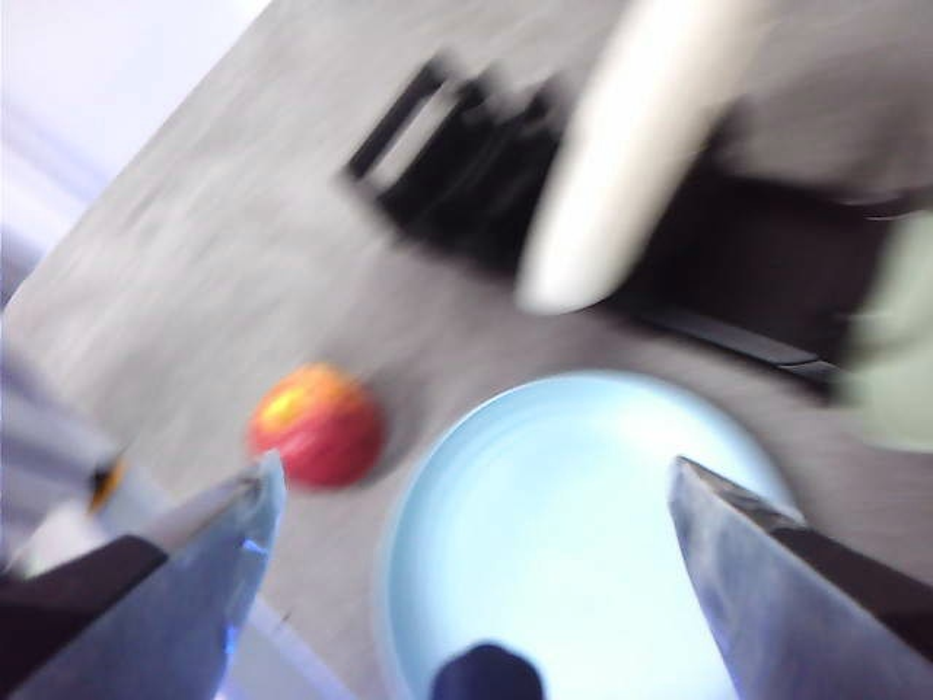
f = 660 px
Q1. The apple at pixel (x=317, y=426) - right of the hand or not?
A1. Nope

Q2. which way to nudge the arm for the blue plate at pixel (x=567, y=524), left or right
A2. right

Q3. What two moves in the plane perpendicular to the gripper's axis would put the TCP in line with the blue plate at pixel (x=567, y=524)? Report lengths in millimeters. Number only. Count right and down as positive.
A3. [47, 137]

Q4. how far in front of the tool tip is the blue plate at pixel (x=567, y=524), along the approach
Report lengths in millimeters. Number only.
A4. 170

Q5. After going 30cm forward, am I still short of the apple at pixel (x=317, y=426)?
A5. Nope

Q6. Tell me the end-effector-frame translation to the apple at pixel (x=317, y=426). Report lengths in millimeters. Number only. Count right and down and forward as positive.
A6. [-91, 105, 217]

